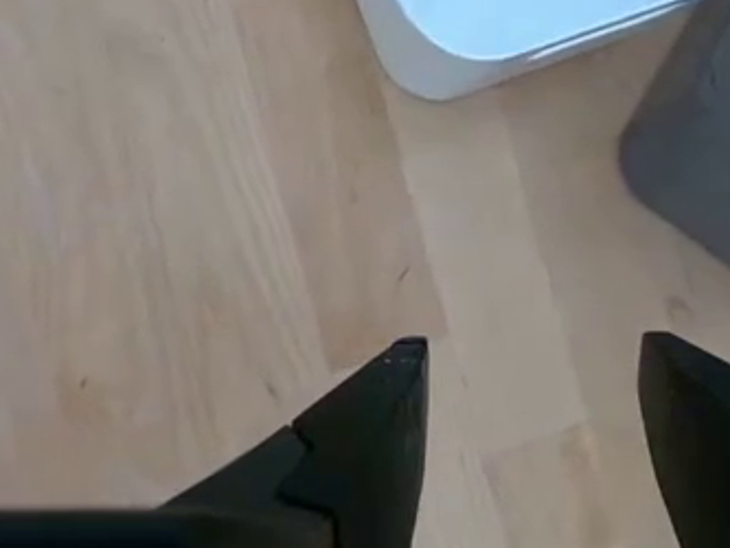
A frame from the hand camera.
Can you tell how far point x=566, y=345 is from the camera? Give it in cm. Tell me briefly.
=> About 28.6 centimetres.
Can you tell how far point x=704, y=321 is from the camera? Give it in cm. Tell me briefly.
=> About 29.2 centimetres.
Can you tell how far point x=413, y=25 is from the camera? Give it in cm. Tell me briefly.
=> About 20.6 centimetres.
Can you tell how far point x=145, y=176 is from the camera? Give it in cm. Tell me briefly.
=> About 27.0 centimetres.
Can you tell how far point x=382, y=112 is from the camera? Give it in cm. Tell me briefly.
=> About 28.0 centimetres.
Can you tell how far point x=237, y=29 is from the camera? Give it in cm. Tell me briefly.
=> About 27.5 centimetres.
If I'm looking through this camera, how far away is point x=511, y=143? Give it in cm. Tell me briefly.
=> 28.5 centimetres or so.
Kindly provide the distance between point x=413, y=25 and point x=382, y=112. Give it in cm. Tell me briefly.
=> Close to 7.5 centimetres.
